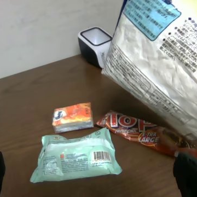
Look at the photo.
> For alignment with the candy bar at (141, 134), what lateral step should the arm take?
8.9 centimeters to the right
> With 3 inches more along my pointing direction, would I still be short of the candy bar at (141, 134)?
Yes
